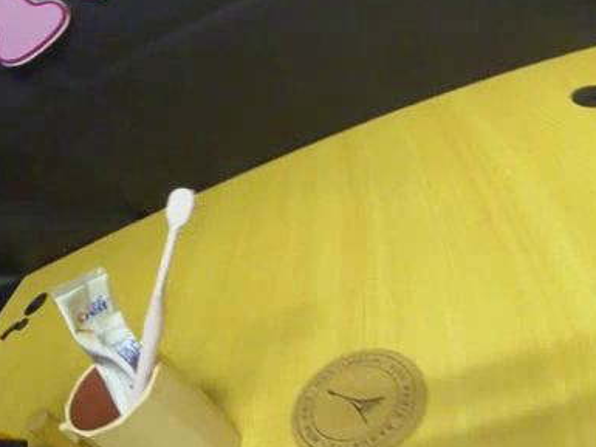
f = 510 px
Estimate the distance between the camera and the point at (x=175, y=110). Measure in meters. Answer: 0.637
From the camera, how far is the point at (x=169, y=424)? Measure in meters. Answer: 0.265
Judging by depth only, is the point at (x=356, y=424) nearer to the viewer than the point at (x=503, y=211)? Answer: Yep.
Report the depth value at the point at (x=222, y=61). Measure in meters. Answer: 0.594
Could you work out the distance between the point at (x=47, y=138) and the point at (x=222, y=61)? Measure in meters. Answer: 0.281
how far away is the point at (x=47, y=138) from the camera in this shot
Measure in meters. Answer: 0.639
